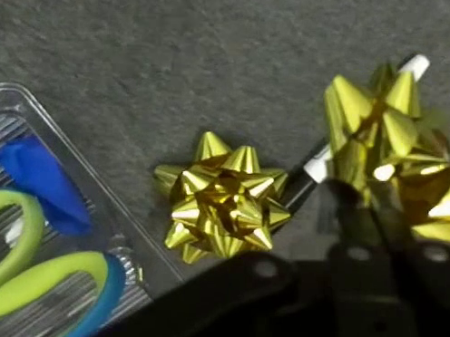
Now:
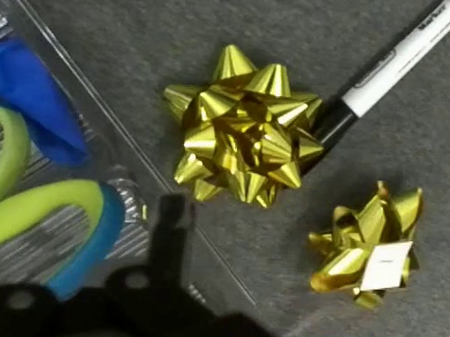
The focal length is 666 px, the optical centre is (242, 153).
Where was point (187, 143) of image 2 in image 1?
[175, 214]
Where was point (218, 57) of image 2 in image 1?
[197, 141]
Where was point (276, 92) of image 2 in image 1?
[248, 169]
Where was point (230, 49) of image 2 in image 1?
[208, 135]
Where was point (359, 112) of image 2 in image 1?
[318, 179]
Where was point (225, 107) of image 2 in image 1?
[205, 183]
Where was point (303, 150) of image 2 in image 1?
[273, 217]
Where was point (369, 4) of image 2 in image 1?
[321, 90]
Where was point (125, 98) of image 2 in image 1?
[121, 177]
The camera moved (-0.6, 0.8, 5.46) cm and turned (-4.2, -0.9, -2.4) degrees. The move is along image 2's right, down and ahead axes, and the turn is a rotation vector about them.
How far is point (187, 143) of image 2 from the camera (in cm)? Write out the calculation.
Same point in image 1: (175, 214)
Lens distortion: small
Without the rotation = (175, 214) rotated by (4.2, 0.9, 2.4) degrees = (184, 162)
Shift in y = 162 - 143 = 19 px
Pixels from centre = 162 - 153 = 9 px
Depth = (focal length · move down - pixels from centre · move ahead) / shift = (666 · 0.8 - 9 · 5.46) / 19 = (532.8 - 49.14) / 19 = 483.66 / 19 = 25.5 cm
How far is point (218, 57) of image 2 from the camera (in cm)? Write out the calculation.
Same point in image 1: (197, 141)
Lens distortion: small
Without the rotation = (197, 141) rotated by (4.2, 0.9, 2.4) degrees = (209, 90)
Shift in y = 90 - 57 = 33 px
Pixels from centre = 90 - 153 = -63 px
Depth = (focal length · move down - pixels from centre · move ahead) / shift = (666 · 0.8 - (-63) · 5.46) / 33 = (532.8 - (-343.98)) / 33 = 876.78 / 33 = 26.6 cm
